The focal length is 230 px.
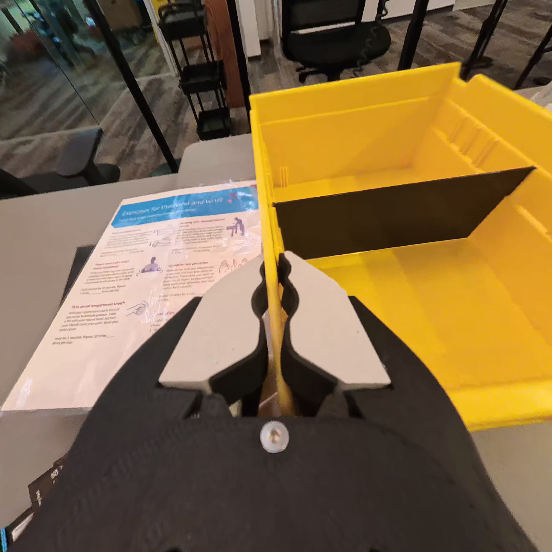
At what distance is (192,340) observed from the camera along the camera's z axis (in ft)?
0.25

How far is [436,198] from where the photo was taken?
0.578ft

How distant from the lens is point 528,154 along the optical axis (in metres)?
0.17

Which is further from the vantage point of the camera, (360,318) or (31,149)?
(31,149)

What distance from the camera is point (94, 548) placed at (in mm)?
36

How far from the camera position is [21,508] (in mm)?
189

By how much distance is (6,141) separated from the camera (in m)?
2.40

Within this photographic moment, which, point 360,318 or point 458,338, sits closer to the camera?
point 360,318

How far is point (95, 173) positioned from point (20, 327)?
631mm

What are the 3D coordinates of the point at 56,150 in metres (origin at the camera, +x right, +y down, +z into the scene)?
(-2.034, -1.165, 2.146)

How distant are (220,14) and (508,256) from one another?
8.340ft

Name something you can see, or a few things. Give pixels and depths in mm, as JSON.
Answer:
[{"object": "laminated printed sheet", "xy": [134, 283], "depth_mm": 254}, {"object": "yellow bin", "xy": [433, 313], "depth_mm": 185}, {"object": "grey table", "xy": [36, 239], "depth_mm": 387}, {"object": "black divider", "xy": [388, 218], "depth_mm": 189}]

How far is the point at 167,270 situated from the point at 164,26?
1.84 meters

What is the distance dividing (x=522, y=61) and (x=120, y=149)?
3716mm

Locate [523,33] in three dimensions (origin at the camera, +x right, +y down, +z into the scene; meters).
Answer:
(2.666, -2.613, 2.492)

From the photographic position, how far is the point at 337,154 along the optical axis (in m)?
0.27

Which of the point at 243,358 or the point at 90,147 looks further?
the point at 90,147

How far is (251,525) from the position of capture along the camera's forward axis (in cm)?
3.8
